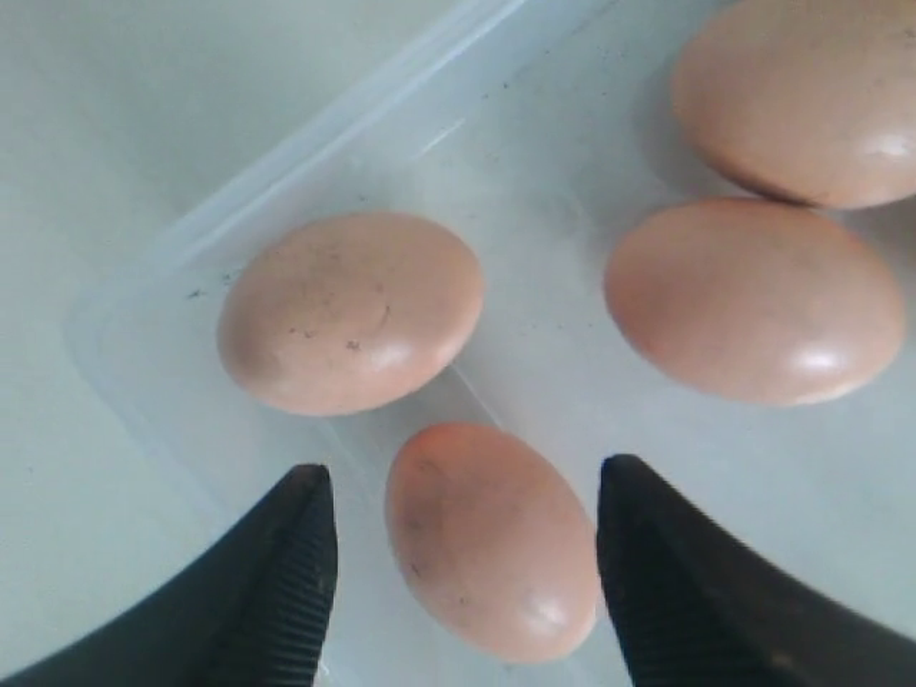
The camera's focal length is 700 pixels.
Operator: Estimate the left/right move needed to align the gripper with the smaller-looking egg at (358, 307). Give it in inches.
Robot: Left 0.8 inches.
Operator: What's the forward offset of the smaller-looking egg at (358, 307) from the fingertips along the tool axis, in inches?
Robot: 1.1 inches.
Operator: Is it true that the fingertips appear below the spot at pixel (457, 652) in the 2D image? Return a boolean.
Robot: False.
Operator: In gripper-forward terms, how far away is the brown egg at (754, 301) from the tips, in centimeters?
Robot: 2.6 centimeters.
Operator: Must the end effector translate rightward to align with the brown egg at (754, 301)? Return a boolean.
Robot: True
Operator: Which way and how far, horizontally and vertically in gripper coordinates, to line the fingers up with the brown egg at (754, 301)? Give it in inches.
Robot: Right 2.2 inches; up 1.2 inches.
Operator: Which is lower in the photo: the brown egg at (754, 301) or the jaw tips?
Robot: The jaw tips.
